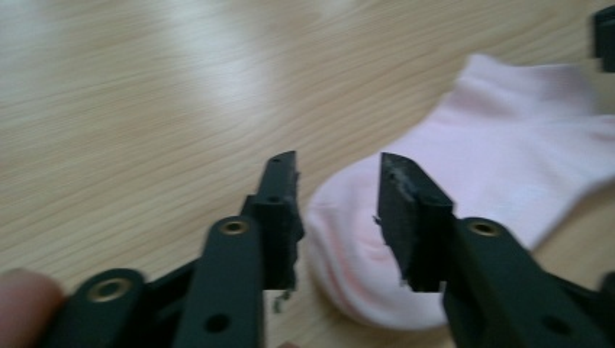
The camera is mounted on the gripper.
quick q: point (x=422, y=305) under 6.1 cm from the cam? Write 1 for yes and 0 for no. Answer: 0
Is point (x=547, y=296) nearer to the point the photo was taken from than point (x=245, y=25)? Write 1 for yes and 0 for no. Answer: 1
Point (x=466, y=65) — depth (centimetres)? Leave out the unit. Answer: 23
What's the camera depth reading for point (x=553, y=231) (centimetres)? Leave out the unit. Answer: 14
